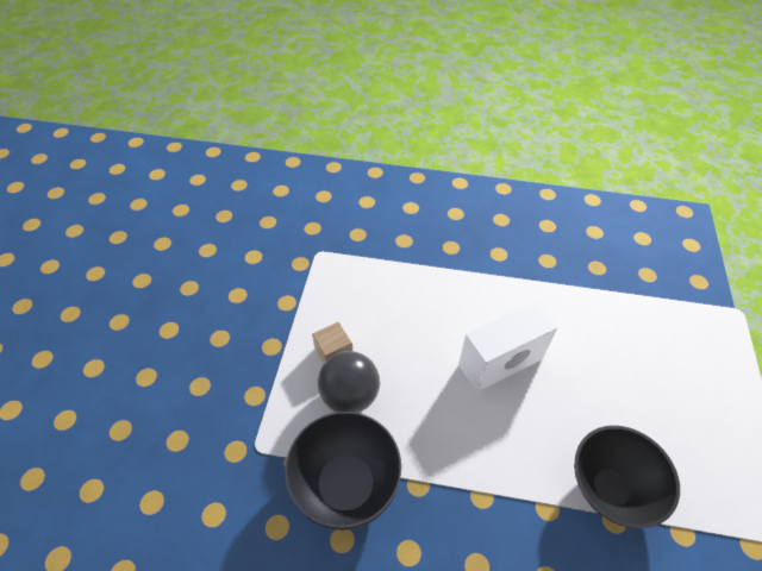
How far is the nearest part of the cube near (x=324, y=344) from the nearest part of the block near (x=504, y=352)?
103 mm
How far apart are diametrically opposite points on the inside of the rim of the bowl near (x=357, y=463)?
89 mm
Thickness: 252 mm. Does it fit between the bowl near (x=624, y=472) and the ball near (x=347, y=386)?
no
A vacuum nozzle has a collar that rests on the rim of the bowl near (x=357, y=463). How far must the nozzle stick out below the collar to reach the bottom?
41 mm
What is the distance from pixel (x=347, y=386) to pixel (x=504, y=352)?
140 mm
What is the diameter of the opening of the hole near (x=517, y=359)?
29 mm
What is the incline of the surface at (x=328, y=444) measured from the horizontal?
49 deg
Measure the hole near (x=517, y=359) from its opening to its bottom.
8 mm
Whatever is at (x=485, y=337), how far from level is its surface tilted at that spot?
0 deg
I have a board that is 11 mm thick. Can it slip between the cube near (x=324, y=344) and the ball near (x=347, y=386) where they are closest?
no
